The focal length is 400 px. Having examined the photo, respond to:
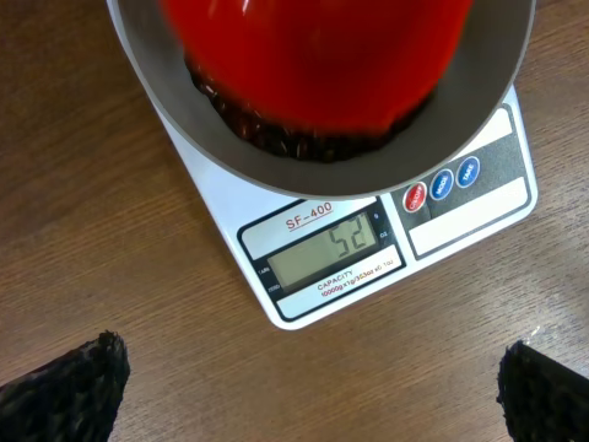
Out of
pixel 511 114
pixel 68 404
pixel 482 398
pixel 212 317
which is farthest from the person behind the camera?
pixel 482 398

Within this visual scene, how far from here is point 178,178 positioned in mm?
201

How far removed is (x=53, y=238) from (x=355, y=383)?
0.581 feet

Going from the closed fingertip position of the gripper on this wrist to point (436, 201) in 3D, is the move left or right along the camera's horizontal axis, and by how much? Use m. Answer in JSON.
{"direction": "right", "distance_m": 0.064}

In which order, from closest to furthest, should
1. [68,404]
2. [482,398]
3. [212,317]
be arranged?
[68,404]
[212,317]
[482,398]

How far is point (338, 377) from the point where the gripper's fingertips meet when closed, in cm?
14.4

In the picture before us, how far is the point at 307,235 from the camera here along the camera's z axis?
189 millimetres

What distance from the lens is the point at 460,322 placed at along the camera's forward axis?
0.740 ft

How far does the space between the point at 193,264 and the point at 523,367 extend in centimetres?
16.2

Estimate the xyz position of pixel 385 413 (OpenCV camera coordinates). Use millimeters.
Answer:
(55, 115, 233)

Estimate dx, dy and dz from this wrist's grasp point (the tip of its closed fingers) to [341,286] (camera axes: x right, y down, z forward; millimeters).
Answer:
(18, -1, 104)

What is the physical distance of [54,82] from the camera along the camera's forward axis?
190mm

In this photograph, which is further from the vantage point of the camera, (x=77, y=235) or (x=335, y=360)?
(x=335, y=360)

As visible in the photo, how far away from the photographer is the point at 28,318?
209mm

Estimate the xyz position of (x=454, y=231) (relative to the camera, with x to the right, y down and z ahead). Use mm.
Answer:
(82, 5, 198)

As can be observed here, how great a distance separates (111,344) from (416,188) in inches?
5.73

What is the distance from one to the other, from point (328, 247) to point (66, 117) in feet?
0.450

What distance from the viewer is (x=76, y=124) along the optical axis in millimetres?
194

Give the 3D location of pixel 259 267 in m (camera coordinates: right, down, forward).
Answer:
(-0.016, 0.022, 0.191)

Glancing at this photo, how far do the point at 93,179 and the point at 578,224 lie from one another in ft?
0.864

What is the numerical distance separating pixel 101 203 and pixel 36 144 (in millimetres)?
39

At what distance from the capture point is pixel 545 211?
0.217 meters

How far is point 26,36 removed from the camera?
186mm

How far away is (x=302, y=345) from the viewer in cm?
22.1

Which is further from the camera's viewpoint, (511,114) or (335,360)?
(335,360)

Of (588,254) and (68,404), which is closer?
(68,404)

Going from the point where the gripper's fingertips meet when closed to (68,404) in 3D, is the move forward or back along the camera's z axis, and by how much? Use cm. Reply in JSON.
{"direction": "back", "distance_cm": 1.7}
